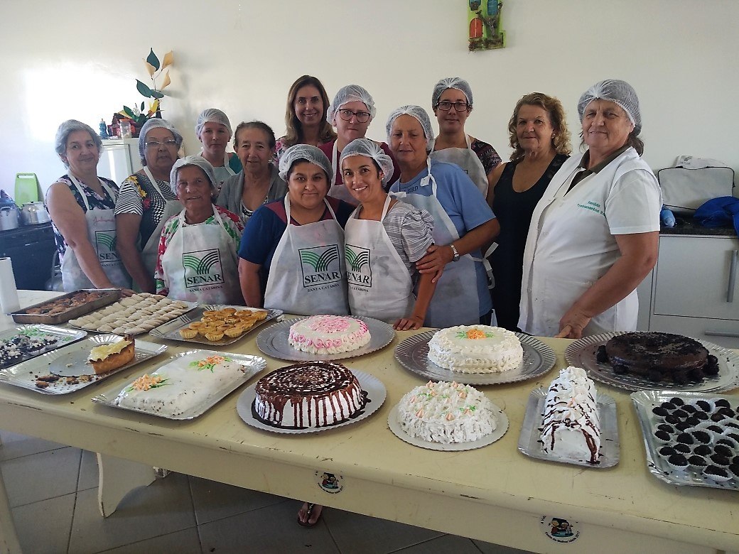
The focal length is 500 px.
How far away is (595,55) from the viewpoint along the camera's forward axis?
423 cm

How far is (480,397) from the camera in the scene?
136cm

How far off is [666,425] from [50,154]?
26.6 ft

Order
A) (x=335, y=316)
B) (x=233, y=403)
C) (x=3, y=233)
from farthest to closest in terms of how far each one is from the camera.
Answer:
1. (x=3, y=233)
2. (x=335, y=316)
3. (x=233, y=403)

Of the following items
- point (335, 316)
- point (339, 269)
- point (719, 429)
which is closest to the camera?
point (719, 429)

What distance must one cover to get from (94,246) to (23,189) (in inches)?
210

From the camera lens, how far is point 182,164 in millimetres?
2777

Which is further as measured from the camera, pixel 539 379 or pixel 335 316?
pixel 335 316

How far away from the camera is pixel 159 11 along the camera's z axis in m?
5.91

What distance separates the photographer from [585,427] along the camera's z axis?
3.73 ft

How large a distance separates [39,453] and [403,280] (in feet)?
8.65

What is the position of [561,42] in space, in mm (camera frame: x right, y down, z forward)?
(1644, -2010, 4297)

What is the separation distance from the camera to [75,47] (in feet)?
21.5

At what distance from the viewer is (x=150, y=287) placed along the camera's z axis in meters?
3.23

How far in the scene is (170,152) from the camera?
10.6 ft

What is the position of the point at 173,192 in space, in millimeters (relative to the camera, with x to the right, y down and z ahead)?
(-1247, -534, 3176)

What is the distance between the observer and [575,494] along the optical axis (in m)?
1.02

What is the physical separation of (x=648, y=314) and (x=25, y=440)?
4.63 meters

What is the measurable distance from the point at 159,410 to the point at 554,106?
97.9 inches

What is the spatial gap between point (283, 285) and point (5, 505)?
141 cm

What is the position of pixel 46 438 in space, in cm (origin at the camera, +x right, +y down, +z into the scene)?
(-102, 51, 158)

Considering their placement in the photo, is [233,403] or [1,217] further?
[1,217]
